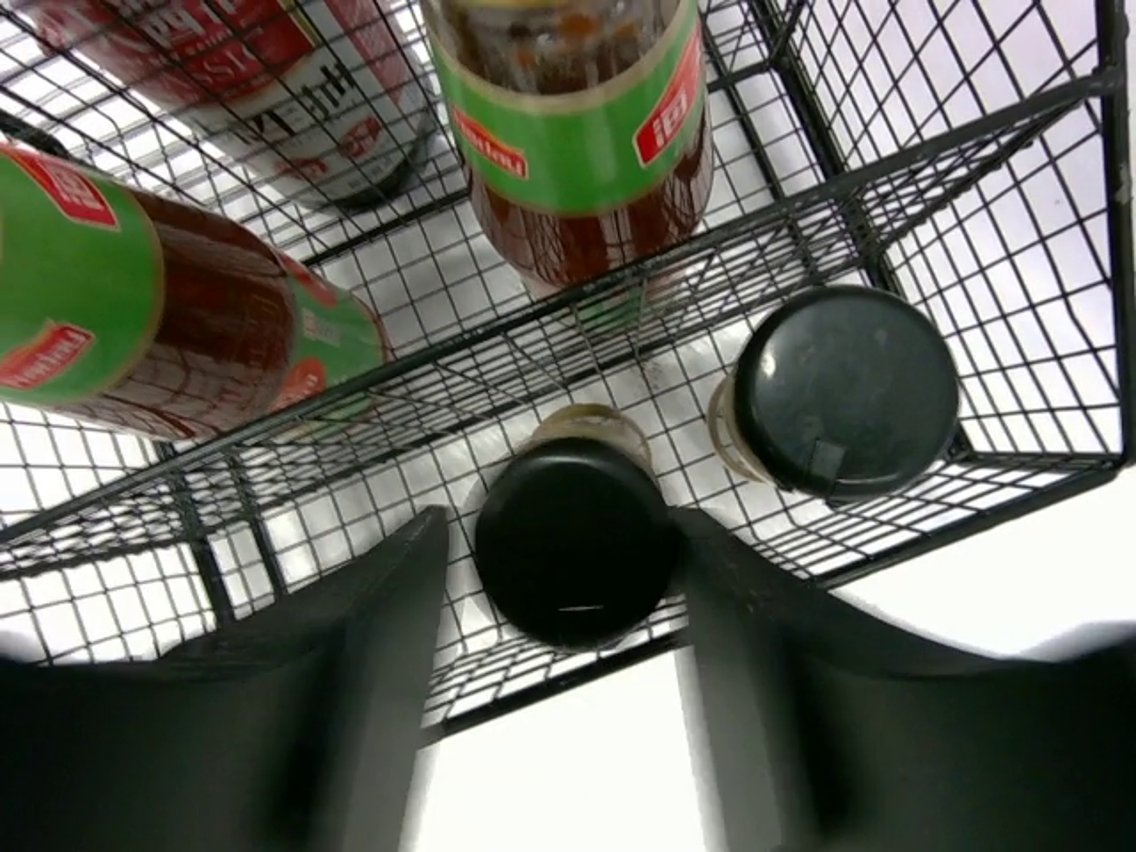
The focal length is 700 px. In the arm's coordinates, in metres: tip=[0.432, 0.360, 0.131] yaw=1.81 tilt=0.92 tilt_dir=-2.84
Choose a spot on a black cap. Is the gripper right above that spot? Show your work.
Black cap: pixel (845, 380)
Going straight down, the gripper lands at: (562, 521)
Error right in the image: about 0.055 m
Error up in the image: about 0.027 m
Image right, in the arm's axes = (cos(yaw), sin(yaw)) = (cos(1.81), sin(1.81)) = (-0.237, 0.972)
Image up, in the arm's axes = (-sin(yaw), cos(yaw)) = (-0.972, -0.237)
Move = error right * image right + error up * image up = 0.055 * (-0.237, 0.972) + 0.027 * (-0.972, -0.237) = (-0.039, 0.047) m
New position = tip + move = (0.432, 0.360) + (-0.039, 0.047) = (0.393, 0.407) m
Distance to move = sqrt((-0.039)^2 + 0.047^2) = 0.061 m
Lined up (within 0.02 m)? 0.061 >= 0.02, so no
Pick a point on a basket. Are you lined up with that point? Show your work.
Basket: pixel (920, 149)
Going straight down, the gripper lands at: (562, 521)
Error right in the image: about 0.064 m
Error up in the image: about 0.064 m
Image right, in the arm's axes = (cos(yaw), sin(yaw)) = (cos(1.81), sin(1.81)) = (-0.237, 0.972)
Image up, in the arm's axes = (-sin(yaw), cos(yaw)) = (-0.972, -0.237)
Move = error right * image right + error up * image up = 0.064 * (-0.237, 0.972) + 0.064 * (-0.972, -0.237) = (-0.077, 0.047) m
New position = tip + move = (0.432, 0.360) + (-0.077, 0.047) = (0.355, 0.407) m
Distance to move = sqrt((-0.077)^2 + 0.047^2) = 0.090 m
Lined up (within 0.02 m)? 0.090 >= 0.02, so no
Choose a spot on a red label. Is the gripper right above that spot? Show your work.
Red label: pixel (61, 345)
Going straight down, the gripper lands at: (562, 521)
Error right in the image: about -0.069 m
Error up in the image: about 0.029 m
Image right, in the arm's axes = (cos(yaw), sin(yaw)) = (cos(1.81), sin(1.81)) = (-0.237, 0.972)
Image up, in the arm's axes = (-sin(yaw), cos(yaw)) = (-0.972, -0.237)
Move = error right * image right + error up * image up = -0.069 * (-0.237, 0.972) + 0.029 * (-0.972, -0.237) = (-0.012, -0.074) m
New position = tip + move = (0.432, 0.360) + (-0.012, -0.074) = (0.420, 0.286) m
Distance to move = sqrt((-0.012)^2 + (-0.074)^2) = 0.075 m
Lined up (within 0.02 m)? 0.075 >= 0.02, so no
